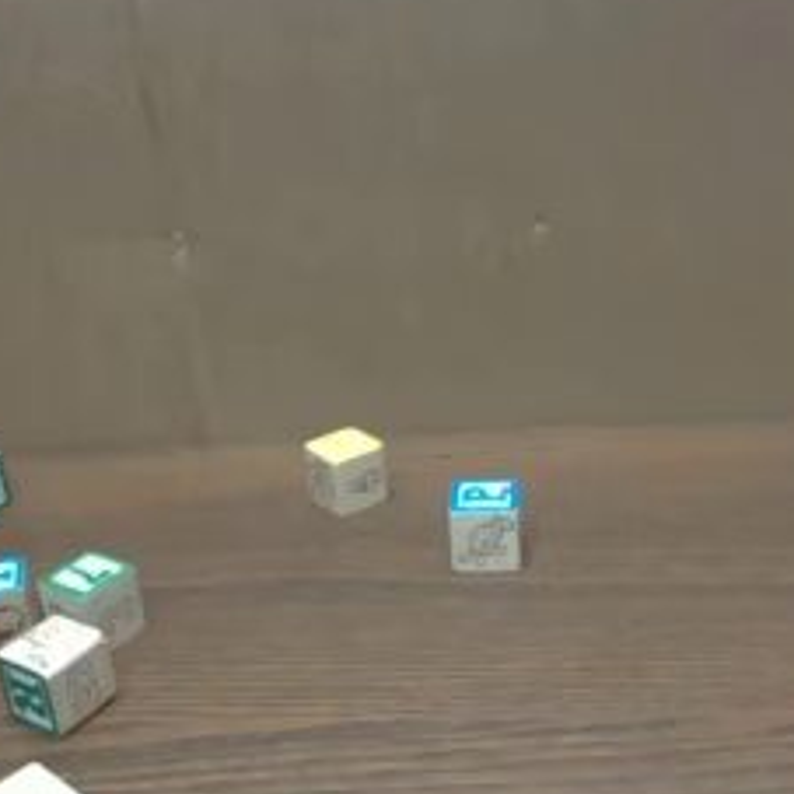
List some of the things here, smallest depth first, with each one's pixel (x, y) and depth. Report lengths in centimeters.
wooden alphabet block: [99, 589]; 45.9 cm
wooden alphabet block: [484, 515]; 48.3 cm
wooden alphabet block: [344, 466]; 54.7 cm

